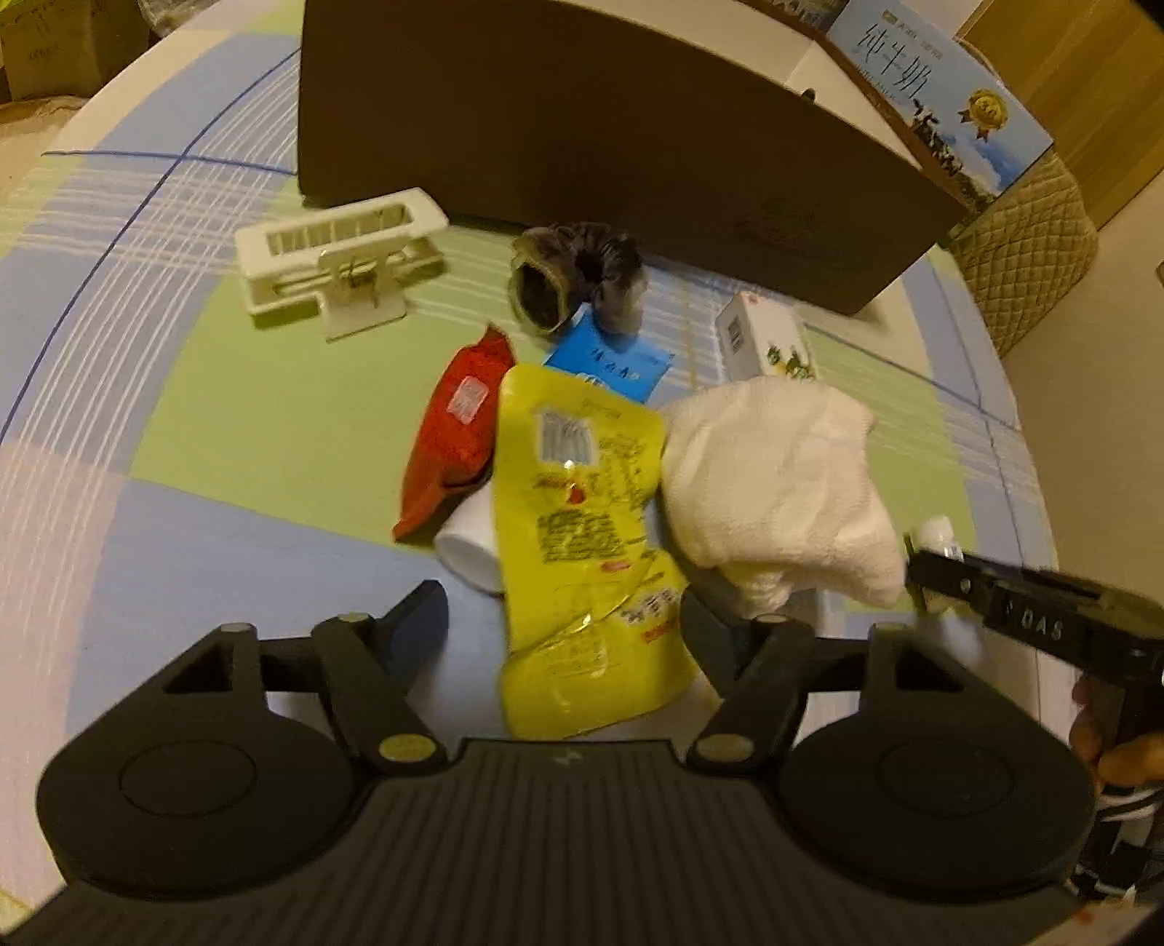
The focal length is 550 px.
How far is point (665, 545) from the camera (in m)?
0.20
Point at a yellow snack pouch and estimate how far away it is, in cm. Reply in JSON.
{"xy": [591, 599], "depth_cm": 15.7}
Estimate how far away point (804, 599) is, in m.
0.21
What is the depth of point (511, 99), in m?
0.18
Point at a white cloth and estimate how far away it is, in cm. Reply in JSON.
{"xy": [770, 494], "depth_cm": 16.2}
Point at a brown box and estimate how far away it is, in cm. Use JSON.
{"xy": [527, 113], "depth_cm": 18.8}
